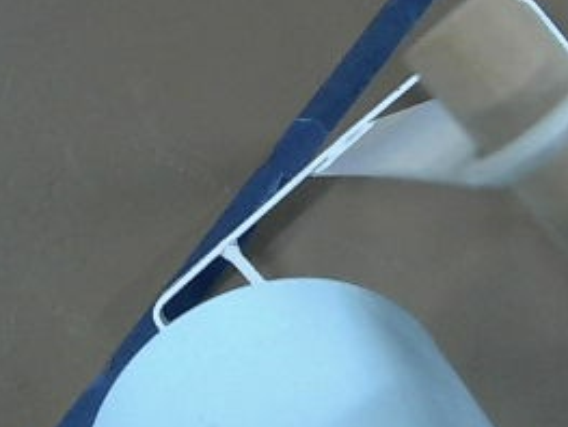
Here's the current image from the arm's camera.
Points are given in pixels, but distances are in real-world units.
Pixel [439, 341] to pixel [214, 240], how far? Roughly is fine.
It's about 7 centimeters.
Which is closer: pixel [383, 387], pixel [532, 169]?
Looks like pixel [532, 169].
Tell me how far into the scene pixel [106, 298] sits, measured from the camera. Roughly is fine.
27 centimeters.
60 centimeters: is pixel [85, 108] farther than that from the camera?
No.
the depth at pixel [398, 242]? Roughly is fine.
The camera is 28 centimeters from pixel [398, 242].
